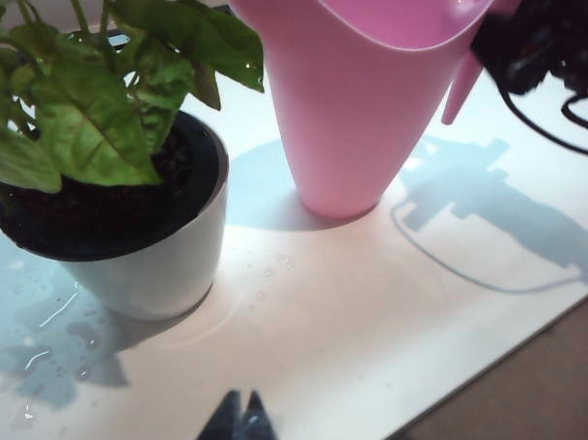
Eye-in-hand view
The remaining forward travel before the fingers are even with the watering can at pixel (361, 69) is 200 mm.
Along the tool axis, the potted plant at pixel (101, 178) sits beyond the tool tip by 86 mm.
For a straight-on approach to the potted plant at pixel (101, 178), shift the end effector 60 mm to the left and 18 mm up.
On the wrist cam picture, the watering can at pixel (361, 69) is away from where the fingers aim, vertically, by 39 mm up.
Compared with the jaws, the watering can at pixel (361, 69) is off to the right.
